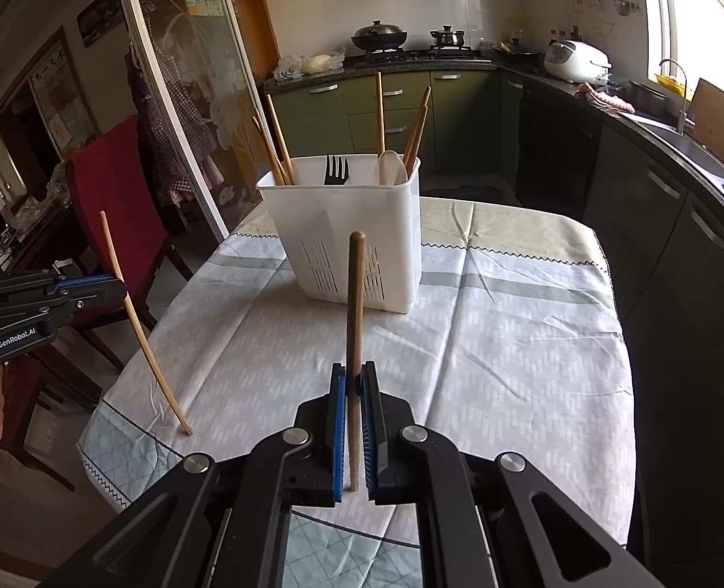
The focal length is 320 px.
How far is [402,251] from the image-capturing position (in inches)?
10.83

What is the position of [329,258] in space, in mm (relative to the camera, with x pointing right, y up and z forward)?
(-32, 35, 311)

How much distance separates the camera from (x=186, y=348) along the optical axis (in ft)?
1.168

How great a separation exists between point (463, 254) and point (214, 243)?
182.2 cm

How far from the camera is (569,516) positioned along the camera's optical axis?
4.7 centimetres

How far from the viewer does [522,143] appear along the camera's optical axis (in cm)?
129.2

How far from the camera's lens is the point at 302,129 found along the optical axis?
1.577 m

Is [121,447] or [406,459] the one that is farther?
[121,447]

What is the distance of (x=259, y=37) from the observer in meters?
1.343

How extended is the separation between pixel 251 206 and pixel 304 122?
64.0cm

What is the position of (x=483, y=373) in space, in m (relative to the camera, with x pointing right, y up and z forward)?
(0.117, -0.075, 0.280)

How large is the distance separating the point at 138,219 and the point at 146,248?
12.5 centimetres

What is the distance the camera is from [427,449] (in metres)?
0.075

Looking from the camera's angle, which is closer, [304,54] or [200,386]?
[200,386]

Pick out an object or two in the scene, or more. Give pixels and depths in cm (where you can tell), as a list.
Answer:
- caddy [352,236]
- red chair [110,196]: 76.9 cm

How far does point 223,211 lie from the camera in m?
1.037

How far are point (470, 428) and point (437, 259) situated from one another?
0.217 metres

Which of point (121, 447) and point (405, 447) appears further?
point (121, 447)
